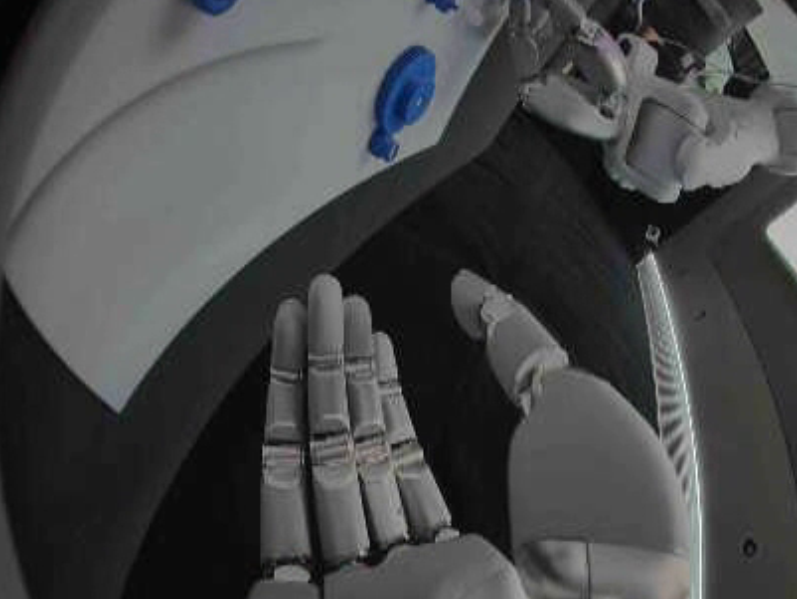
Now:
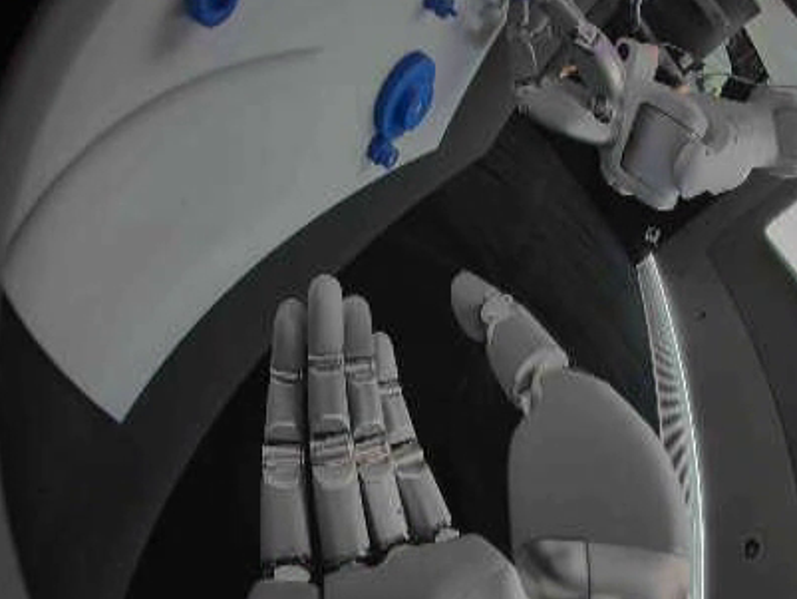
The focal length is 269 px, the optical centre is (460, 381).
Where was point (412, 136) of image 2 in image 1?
[412, 130]
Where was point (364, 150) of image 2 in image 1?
[364, 144]
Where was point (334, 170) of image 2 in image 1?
[334, 163]
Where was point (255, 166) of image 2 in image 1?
[253, 158]
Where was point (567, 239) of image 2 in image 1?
[568, 238]
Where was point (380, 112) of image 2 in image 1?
[381, 106]
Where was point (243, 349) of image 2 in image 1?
[241, 344]
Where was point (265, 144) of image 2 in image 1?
[263, 136]
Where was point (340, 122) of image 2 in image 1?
[340, 115]
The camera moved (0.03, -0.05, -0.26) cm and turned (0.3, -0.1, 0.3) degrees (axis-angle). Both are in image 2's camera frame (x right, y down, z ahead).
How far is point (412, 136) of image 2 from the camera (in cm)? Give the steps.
Same point in image 1: (412, 130)
Lens distortion: too large to triangulate
Estimated depth: about 23.2 cm
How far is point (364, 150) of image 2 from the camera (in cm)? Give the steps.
Same point in image 1: (364, 144)
Lens distortion: too large to triangulate
Estimated depth: about 17.5 cm
